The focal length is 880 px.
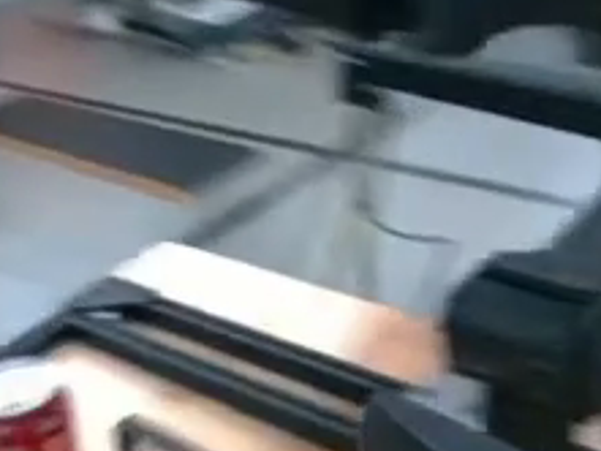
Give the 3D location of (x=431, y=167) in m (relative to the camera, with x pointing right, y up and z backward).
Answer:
(0.421, 0.196, -3.248)

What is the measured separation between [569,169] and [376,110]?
223.1 cm

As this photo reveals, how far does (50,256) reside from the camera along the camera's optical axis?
2.753 meters

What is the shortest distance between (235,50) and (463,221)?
2.159 meters

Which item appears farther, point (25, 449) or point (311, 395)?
point (311, 395)

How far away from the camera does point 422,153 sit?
10.968 feet

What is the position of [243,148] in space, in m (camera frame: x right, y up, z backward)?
(-0.238, 0.302, -3.536)

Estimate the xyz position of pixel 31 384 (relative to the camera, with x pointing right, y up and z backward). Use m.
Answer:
(-0.151, -0.090, -0.476)

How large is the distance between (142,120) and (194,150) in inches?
16.87

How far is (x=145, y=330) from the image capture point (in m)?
0.746

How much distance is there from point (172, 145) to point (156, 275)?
2811 millimetres

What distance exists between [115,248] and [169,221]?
0.796 feet

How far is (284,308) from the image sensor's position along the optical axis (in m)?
0.777

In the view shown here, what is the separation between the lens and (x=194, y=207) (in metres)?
3.062

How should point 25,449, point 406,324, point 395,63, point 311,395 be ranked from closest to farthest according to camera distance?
point 25,449 < point 311,395 < point 406,324 < point 395,63

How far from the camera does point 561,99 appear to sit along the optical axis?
2.854 feet

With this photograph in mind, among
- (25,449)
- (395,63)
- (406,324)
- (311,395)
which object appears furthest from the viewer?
(395,63)

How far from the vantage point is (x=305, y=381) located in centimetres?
69.0

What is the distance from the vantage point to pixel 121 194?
10.393 ft

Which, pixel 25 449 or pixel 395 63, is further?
pixel 395 63

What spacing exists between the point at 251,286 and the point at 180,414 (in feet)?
0.602

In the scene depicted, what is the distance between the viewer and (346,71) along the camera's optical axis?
1072 millimetres
